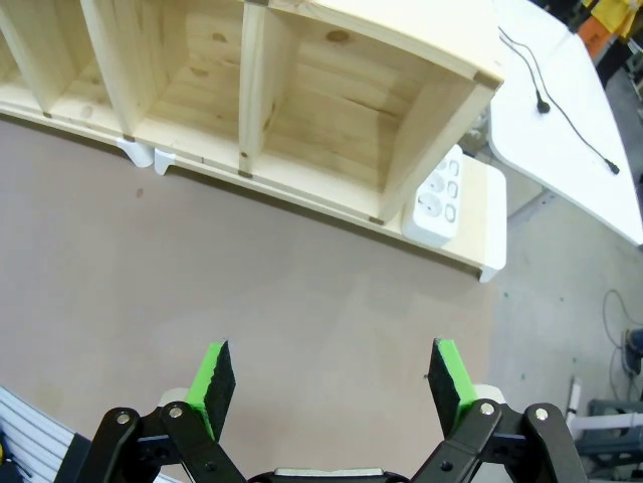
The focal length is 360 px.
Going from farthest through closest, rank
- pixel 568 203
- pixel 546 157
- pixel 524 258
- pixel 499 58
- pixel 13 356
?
pixel 568 203 > pixel 524 258 > pixel 546 157 > pixel 13 356 > pixel 499 58

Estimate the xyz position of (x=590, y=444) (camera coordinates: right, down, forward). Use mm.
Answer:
(1370, 994, 1301)

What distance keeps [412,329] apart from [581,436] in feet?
5.770

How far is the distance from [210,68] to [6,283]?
1.544ft

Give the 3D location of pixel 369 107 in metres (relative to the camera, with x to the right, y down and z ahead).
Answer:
(0.075, -0.225, 0.546)

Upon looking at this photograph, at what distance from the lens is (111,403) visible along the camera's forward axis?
0.391m

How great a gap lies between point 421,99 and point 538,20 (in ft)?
4.230

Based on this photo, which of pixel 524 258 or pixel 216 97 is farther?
pixel 524 258

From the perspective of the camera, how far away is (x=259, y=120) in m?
0.391

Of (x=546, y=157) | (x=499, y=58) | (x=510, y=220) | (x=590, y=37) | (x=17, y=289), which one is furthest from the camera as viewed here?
(x=590, y=37)

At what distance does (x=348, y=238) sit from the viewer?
1.786 feet

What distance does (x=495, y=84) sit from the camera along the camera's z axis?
247 mm

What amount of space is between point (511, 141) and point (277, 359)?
2.264 ft

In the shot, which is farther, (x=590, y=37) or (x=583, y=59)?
(x=590, y=37)

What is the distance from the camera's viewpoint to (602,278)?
186.2 cm

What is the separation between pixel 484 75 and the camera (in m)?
0.243

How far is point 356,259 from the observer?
1.759ft

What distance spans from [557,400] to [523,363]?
323 mm

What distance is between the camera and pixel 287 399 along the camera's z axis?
1.459 ft

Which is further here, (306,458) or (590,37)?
(590,37)

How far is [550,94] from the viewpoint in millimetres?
887

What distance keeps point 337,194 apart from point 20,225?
50.4cm

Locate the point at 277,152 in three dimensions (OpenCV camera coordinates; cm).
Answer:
(-6.1, -13.4, 49.3)
